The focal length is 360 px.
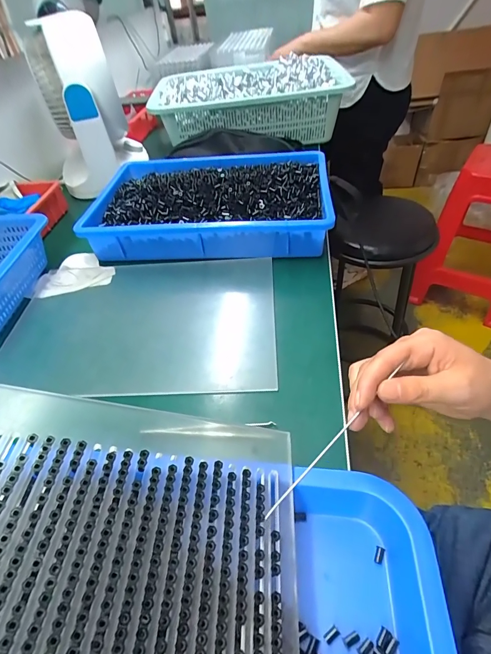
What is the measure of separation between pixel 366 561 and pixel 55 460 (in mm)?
228

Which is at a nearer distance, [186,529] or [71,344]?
[186,529]

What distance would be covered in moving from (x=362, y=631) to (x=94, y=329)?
391 millimetres

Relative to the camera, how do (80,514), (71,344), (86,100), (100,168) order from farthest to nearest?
1. (100,168)
2. (86,100)
3. (71,344)
4. (80,514)

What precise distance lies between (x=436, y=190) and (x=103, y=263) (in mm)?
2015

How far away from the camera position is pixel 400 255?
885 mm

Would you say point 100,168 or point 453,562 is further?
point 100,168

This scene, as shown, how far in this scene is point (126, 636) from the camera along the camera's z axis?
185 mm

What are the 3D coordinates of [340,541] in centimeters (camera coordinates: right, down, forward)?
(7.1, 16.1, 26.9)

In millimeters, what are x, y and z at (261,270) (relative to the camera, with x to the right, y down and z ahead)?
(23, -81, 512)

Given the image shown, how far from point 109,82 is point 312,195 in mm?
441

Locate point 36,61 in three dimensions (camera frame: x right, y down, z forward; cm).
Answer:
(-36.2, -46.0, 61.9)

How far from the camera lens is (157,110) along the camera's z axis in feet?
2.484

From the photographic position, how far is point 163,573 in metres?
0.207

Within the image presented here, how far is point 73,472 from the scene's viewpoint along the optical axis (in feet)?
0.758

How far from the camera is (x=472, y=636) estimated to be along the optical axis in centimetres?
28.1

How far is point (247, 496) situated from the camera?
0.247 metres

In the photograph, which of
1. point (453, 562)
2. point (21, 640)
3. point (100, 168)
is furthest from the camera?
point (100, 168)

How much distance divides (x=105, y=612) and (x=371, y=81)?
139.4cm

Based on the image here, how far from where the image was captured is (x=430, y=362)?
261 mm

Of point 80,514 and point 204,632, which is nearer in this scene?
point 204,632

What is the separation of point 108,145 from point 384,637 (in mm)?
786

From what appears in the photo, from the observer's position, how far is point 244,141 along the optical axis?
0.671m
